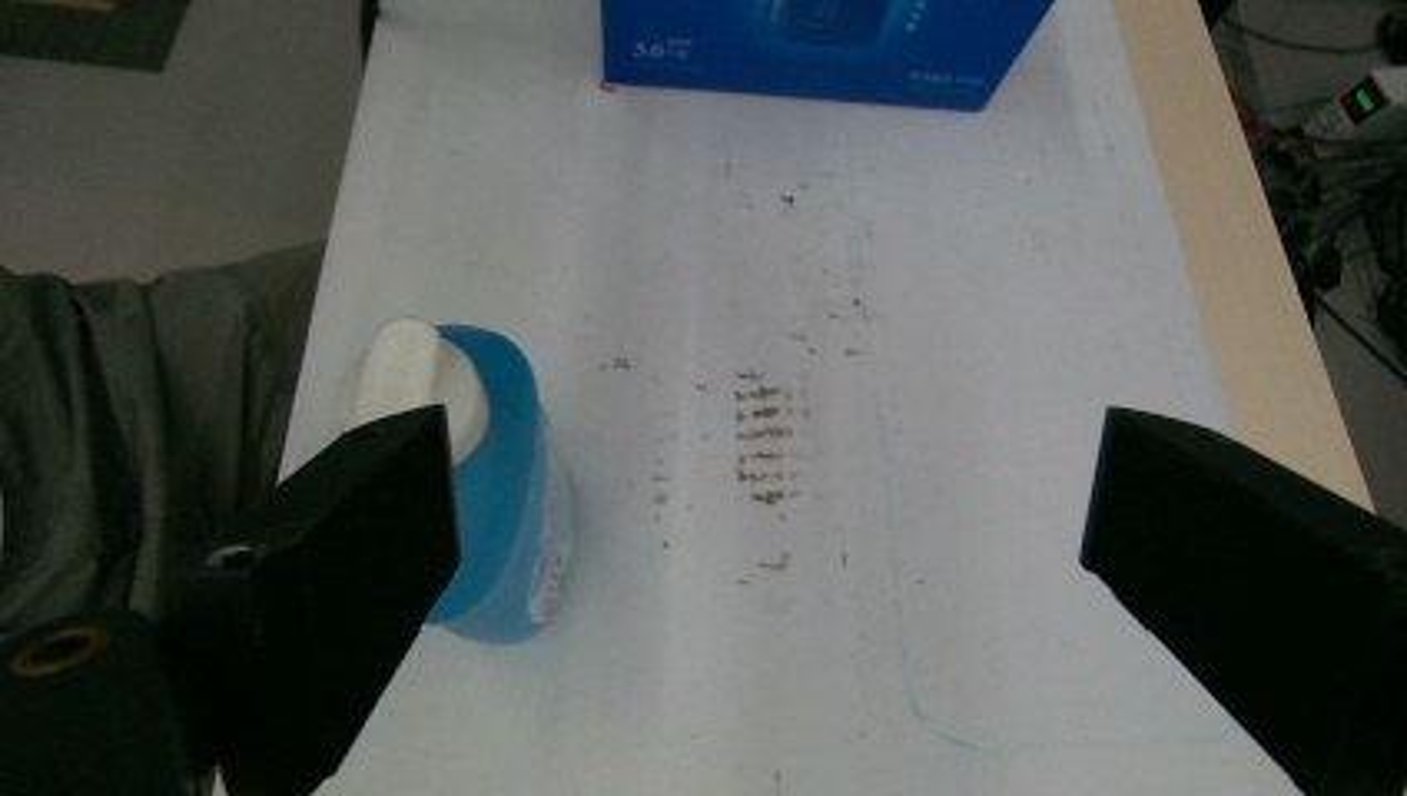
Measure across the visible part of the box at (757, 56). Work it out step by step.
True size ≈ 24.2 cm
Endpoints: (605, 56), (1017, 56)
Size in the image = 1017 - 605 = 412 px
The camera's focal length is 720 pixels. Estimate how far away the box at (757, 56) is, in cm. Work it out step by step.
Distance = focal length * true size / size in the image = 720 * 24.2 / 412 = 42.3 cm
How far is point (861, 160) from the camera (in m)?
0.442
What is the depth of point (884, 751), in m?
0.324
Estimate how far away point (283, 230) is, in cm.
112.7
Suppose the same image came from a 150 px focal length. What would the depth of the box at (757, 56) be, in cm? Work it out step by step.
Distance = focal length * true size / size in the image = 150 * 24.2 / 412 = 8.8 cm
